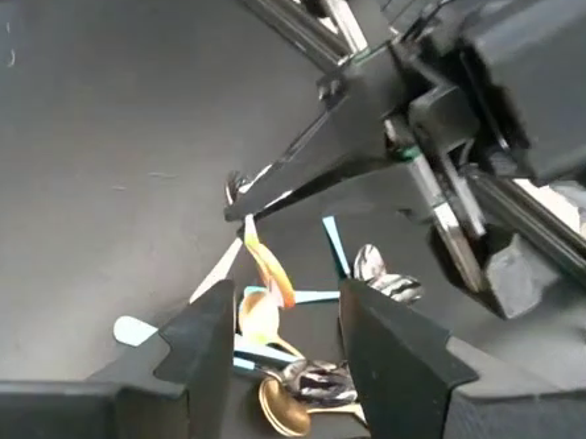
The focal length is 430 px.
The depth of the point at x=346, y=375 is 303 mm.
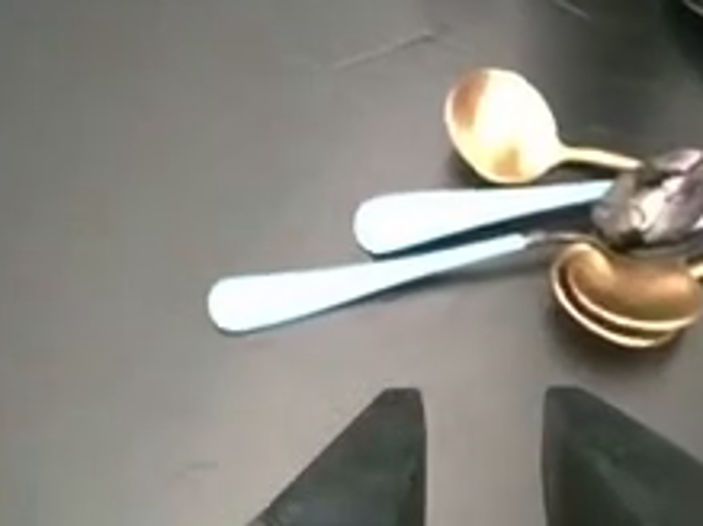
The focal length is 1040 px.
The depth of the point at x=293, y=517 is 74 mm.
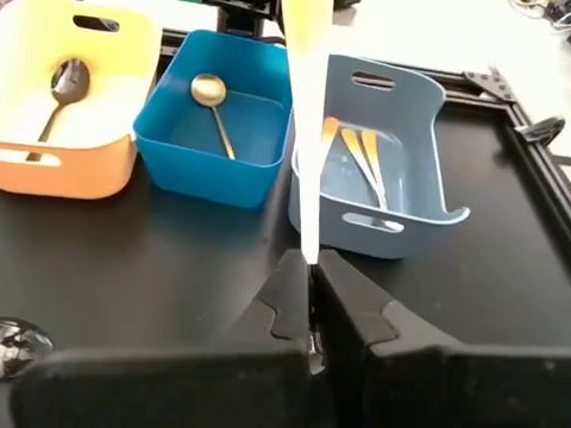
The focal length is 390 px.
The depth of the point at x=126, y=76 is 436 mm.
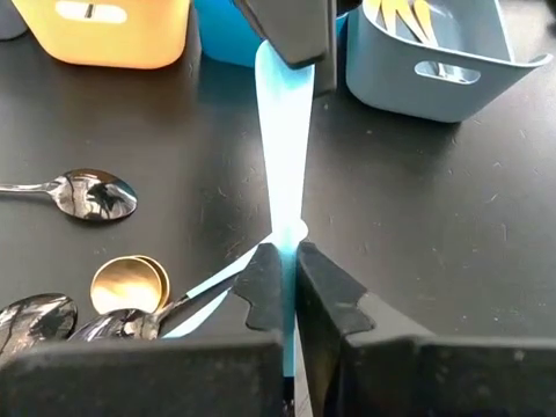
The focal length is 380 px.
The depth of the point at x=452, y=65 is 278 mm.
